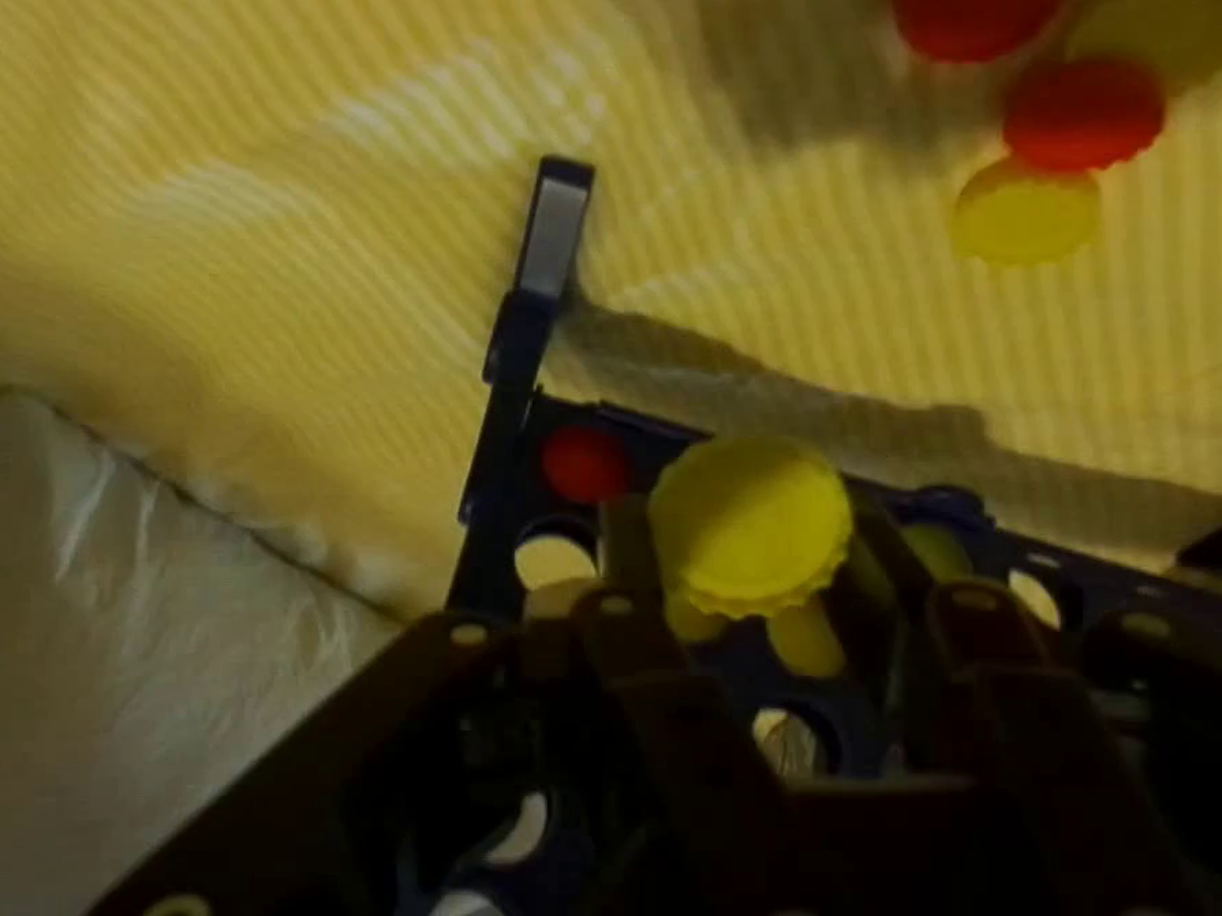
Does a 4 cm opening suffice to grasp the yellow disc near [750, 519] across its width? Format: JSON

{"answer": true}

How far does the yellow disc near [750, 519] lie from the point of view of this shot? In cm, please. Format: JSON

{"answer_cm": 14.7}

